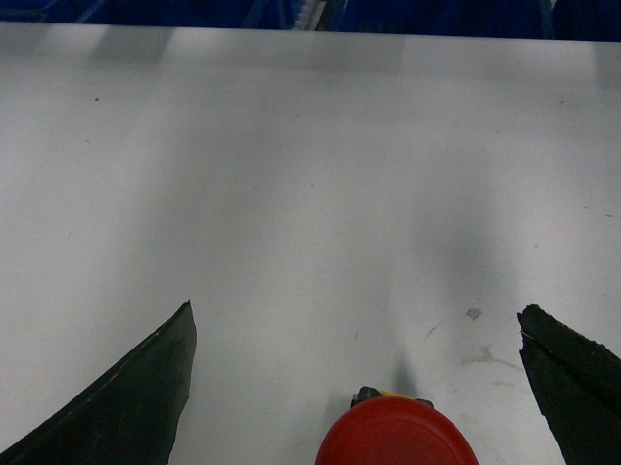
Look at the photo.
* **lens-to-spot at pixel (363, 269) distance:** 0.18 metres
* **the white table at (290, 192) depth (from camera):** 0.20 metres
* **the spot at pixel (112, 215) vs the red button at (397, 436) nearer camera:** the red button at (397, 436)
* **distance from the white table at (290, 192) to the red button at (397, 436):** 0.14 metres
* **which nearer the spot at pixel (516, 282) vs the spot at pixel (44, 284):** the spot at pixel (516, 282)
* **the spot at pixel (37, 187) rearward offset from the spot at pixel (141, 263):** 0.03 metres
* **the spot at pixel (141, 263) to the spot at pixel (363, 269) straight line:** 0.11 metres
